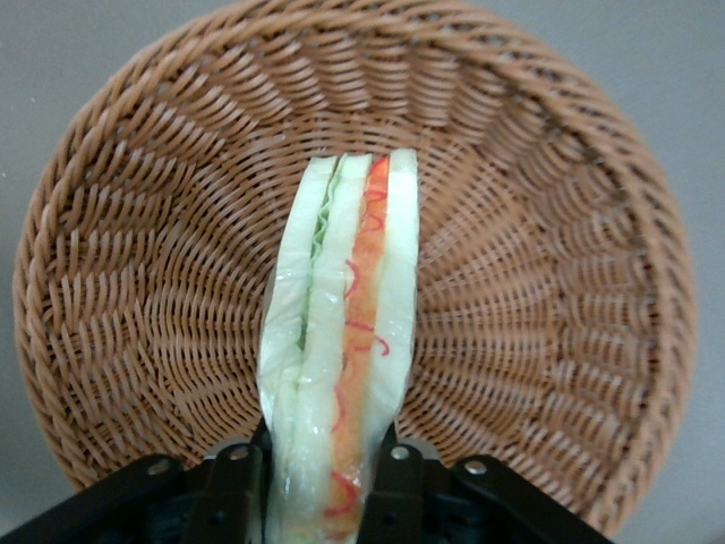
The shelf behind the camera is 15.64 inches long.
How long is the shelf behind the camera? The shelf behind the camera is 15.64 inches long.
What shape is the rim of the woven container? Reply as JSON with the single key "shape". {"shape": "round"}
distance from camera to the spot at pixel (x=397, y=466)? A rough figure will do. Maybe 0.11 metres.
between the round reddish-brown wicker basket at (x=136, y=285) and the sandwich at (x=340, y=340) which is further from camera I think the round reddish-brown wicker basket.
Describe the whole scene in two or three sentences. A black two-fingered gripper holds what looks like a sandwich in clear wrapping, with pale layers and green and orange fillings marked with red squiggles. Behind it is an empty-looking round brown wicker basket. The basket rests on a plain grey surface.
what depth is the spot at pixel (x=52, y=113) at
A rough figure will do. 0.23 metres, roughly.
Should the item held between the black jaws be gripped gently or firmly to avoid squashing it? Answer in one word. Gently
